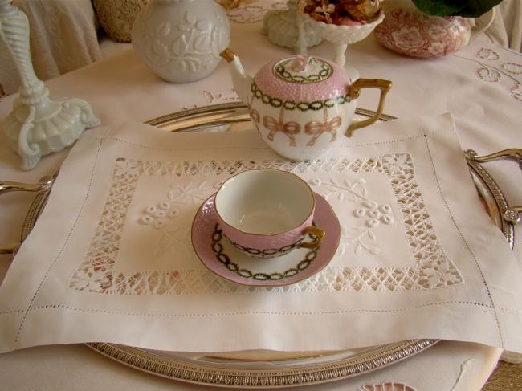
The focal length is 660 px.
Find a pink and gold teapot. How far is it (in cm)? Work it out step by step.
Position in the image: (302, 102)
Opposite edges: (236, 91), (379, 115)
Apparent size = √((379 - 236)² + (115 - 91)²) = 145 px
Physical size ≈ 16.5 cm
Depth = focal length × physical size / apparent size = 660 × 16.5 / 145 = 75.1 cm
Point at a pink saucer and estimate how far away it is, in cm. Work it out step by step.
Position in the image: (259, 266)
Opposite edges: (195, 250), (335, 252)
Apparent size = √((335 - 195)² + (252 - 250)²) = 140 px
Physical size ≈ 14.2 cm
Depth = focal length × physical size / apparent size = 660 × 14.2 / 140 = 66.9 cm
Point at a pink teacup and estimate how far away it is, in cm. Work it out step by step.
Position in the image: (267, 213)
Opposite edges: (215, 198), (324, 231)
Apparent size = √((324 - 215)² + (231 - 198)²) = 114 px
Physical size ≈ 12.3 cm
Depth = focal length × physical size / apparent size = 660 × 12.3 / 114 = 71.2 cm
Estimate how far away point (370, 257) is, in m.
0.687
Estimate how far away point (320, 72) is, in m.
0.747
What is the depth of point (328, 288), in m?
0.660
